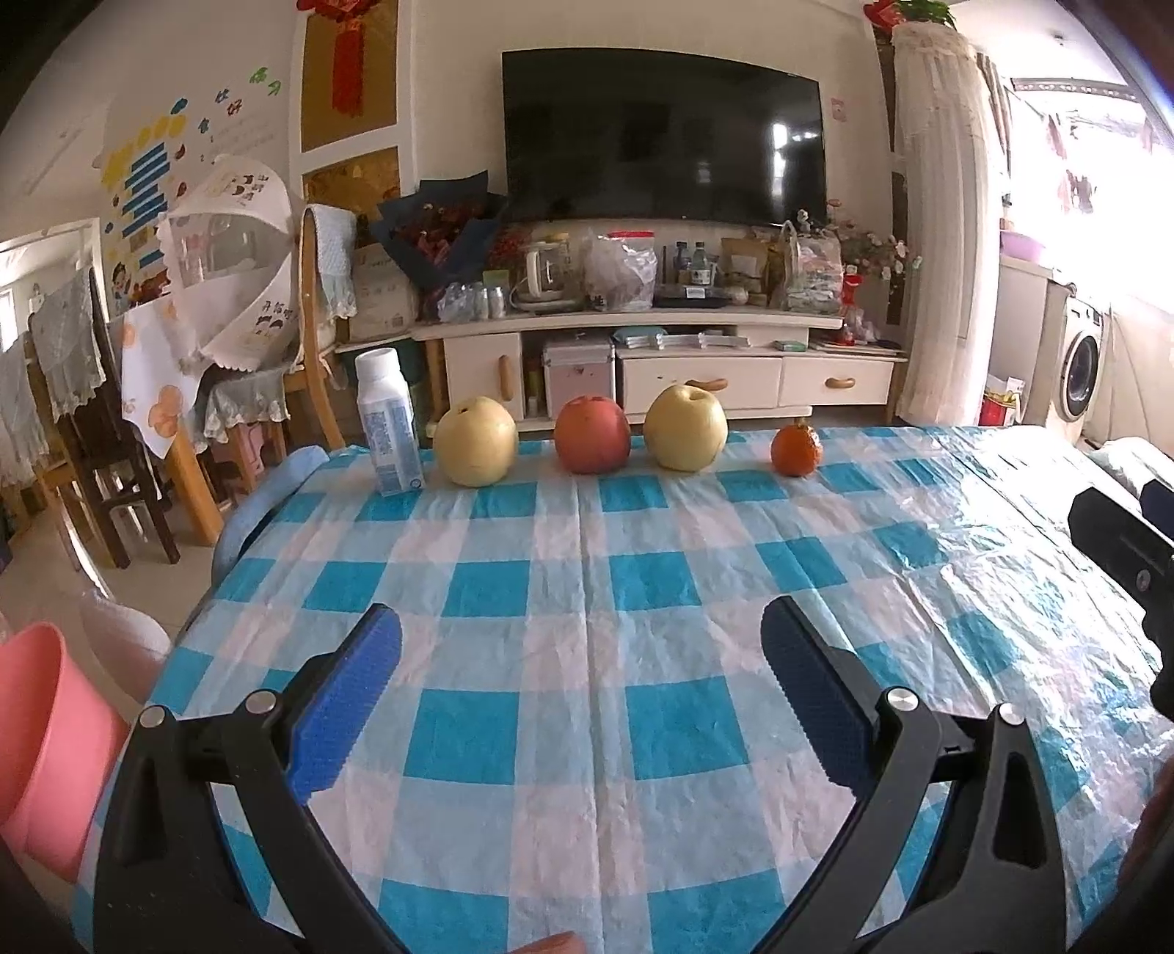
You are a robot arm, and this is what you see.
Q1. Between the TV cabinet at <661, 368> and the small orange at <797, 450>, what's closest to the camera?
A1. small orange

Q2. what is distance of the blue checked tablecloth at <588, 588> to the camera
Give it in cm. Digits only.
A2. 29.1

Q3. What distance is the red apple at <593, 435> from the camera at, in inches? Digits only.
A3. 15.8

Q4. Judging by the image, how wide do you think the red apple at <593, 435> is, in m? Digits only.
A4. 0.071

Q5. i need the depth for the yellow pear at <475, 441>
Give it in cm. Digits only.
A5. 38.6

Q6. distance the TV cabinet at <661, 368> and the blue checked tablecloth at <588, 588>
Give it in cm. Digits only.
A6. 119.1

